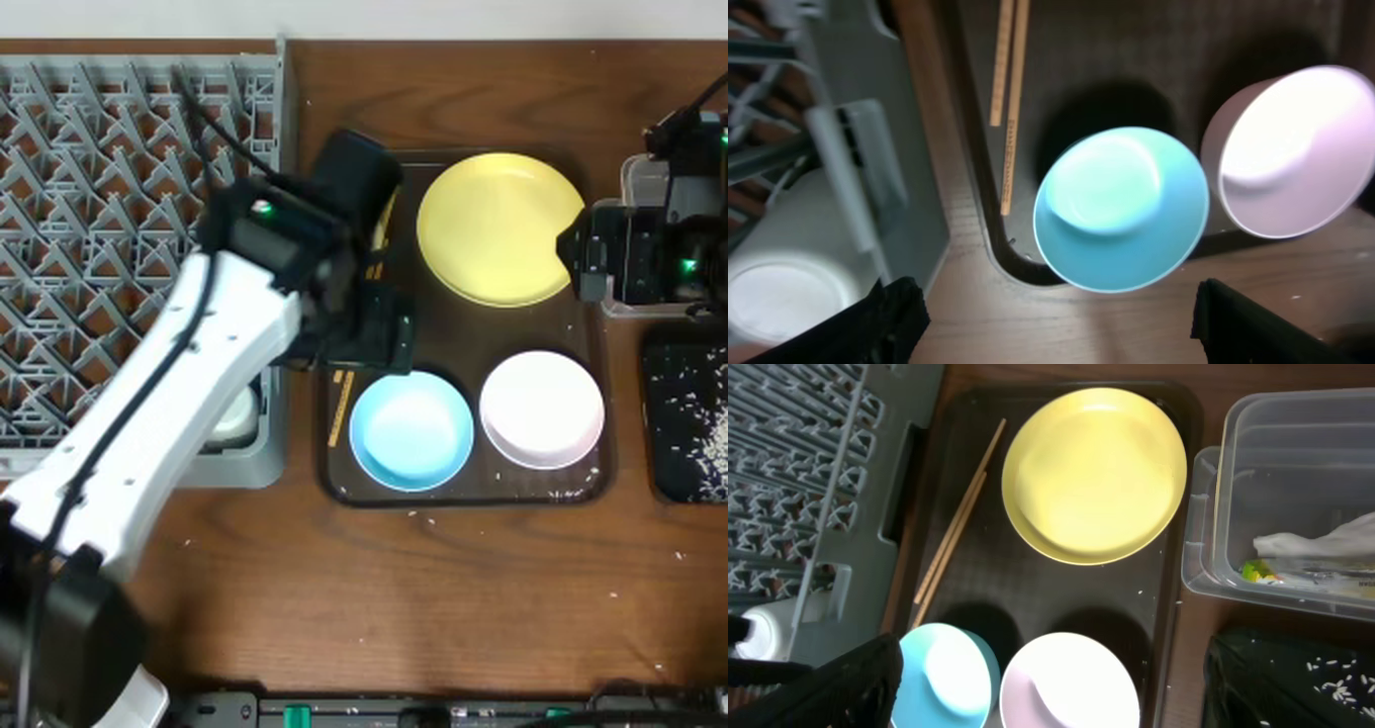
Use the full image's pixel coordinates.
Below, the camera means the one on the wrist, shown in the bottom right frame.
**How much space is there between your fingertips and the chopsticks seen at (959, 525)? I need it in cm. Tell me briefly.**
My estimate: 31.0 cm.

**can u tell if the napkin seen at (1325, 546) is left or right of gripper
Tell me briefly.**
Right, I think.

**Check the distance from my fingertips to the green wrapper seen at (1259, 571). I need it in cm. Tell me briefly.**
Approximately 22.4 cm.

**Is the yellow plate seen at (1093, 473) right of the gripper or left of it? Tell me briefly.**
The yellow plate seen at (1093, 473)? right.

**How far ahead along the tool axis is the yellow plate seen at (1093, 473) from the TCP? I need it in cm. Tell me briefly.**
27.5 cm more.

